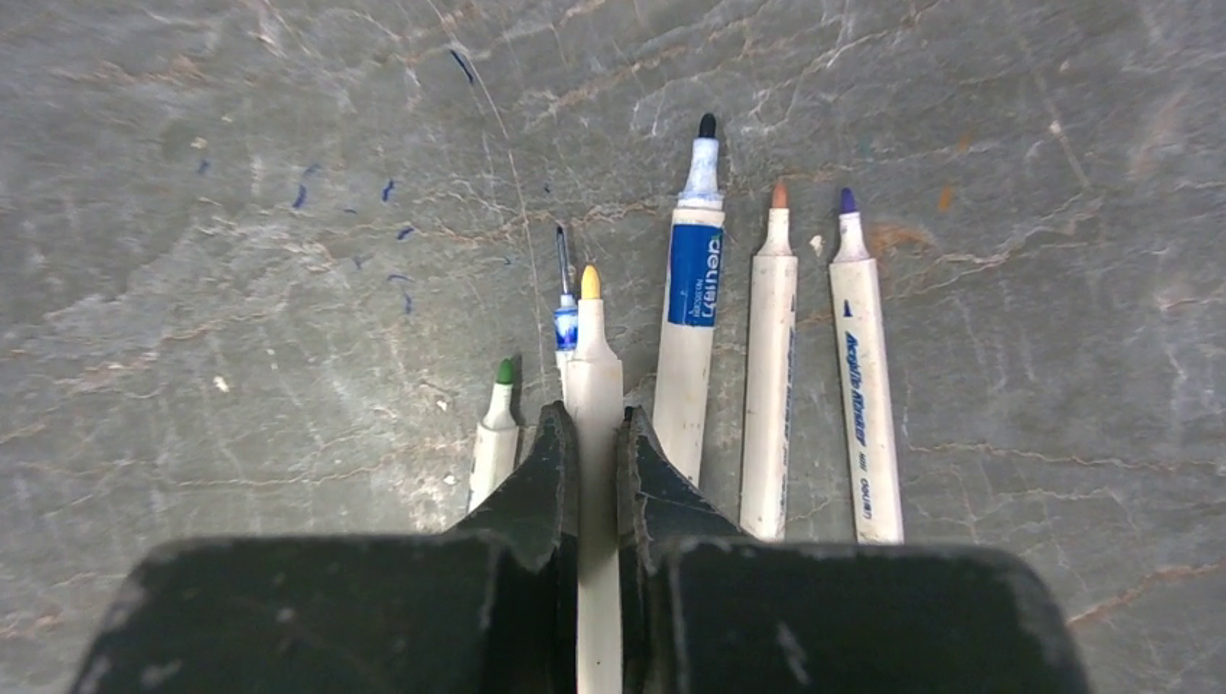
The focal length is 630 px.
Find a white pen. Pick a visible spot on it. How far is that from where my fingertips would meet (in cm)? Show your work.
Where the fingertips would meet: pixel (603, 419), depth ≈ 15.0 cm
White pen: pixel (853, 266), depth ≈ 17.3 cm
Ahead = object depth - fingertip depth = 17.3 - 15.0 = 2.3 cm
Right of the fingertips ≈ 6.9 cm
Down from the fingertips ≈ -4.0 cm
Straight-line distance = sqrt(ahead^2 + right^2 + down^2) = sqrt(2.3^2 + 6.9^2 + (-4.0)^2) = 8.3 cm
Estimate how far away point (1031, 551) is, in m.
0.190
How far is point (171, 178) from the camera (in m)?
0.191
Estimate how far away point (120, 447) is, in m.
0.204
